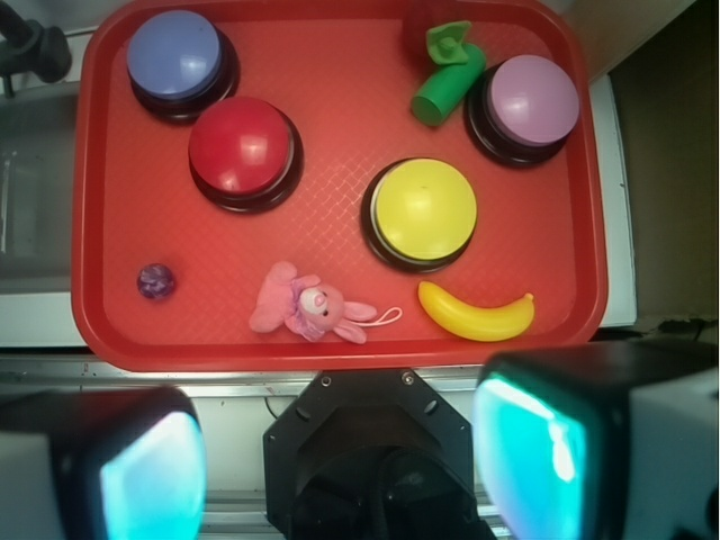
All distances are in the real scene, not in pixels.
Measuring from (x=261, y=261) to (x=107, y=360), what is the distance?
0.442 ft

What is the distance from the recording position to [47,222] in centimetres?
28.6

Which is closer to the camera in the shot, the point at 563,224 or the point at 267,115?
the point at 267,115

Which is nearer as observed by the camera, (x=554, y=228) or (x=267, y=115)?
(x=267, y=115)

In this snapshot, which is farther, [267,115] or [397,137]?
[397,137]

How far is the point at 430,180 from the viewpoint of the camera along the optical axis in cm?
25.6

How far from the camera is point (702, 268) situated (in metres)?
0.24

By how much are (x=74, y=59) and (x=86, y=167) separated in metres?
0.12

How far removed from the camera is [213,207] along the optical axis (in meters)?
0.28

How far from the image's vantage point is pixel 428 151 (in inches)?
11.50

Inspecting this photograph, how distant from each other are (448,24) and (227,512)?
38.8 cm

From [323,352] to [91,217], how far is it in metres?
0.20

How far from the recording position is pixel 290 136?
261mm

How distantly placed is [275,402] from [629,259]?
312 mm

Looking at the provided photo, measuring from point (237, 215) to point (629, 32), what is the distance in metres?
0.32

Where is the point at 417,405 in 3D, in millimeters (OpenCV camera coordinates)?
(55, 94, 265)

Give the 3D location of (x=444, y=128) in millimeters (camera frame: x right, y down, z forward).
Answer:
(82, -117, 294)

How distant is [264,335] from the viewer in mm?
278

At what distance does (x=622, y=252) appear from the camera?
296 mm

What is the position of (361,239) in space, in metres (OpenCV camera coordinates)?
(0.015, -0.028, 0.287)

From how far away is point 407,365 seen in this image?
0.27 metres
